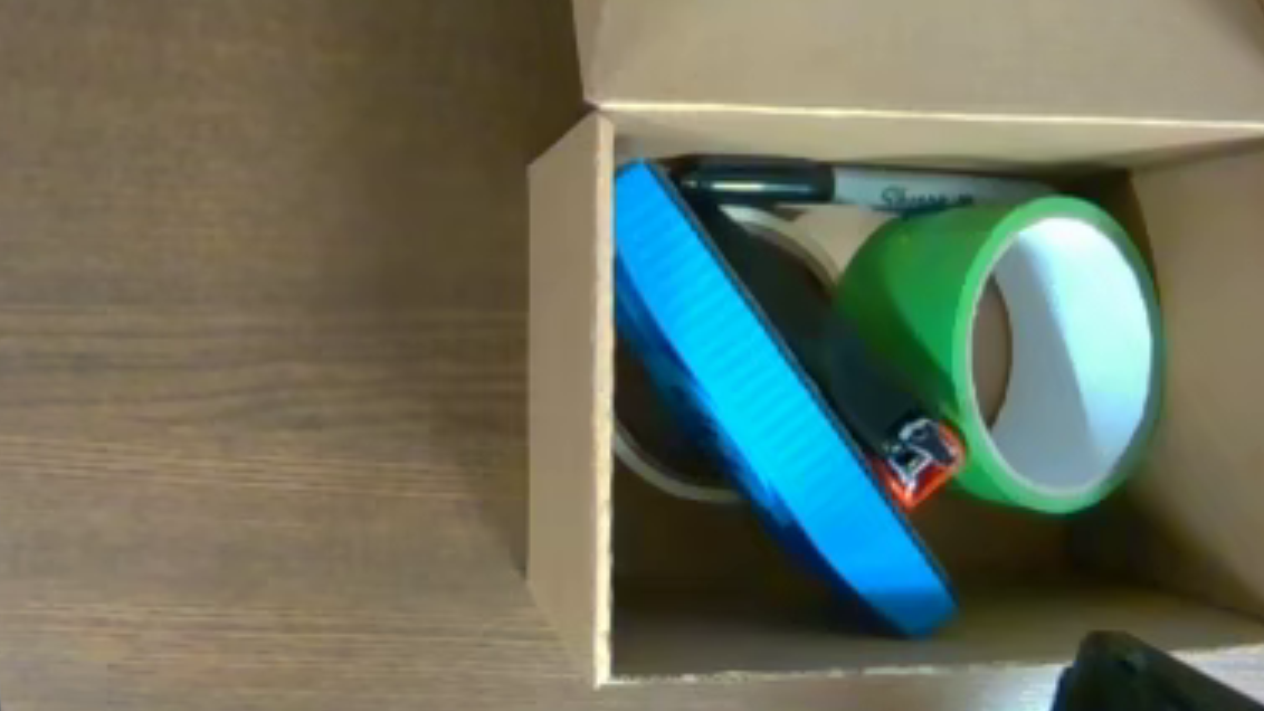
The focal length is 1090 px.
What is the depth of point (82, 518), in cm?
32.8
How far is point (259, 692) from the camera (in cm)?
33.5
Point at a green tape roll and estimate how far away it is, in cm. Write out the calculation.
Pixel: (1054, 454)
Endpoints: (945, 211), (1118, 482)
Size in the image = √((1118 - 945)² + (482 - 211)²) = 322 px
Actual size ≈ 9.4 cm
Depth = focal length · actual size / size in the image = 1090 · 9.4 / 322 = 31.8 cm
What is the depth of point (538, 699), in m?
0.35
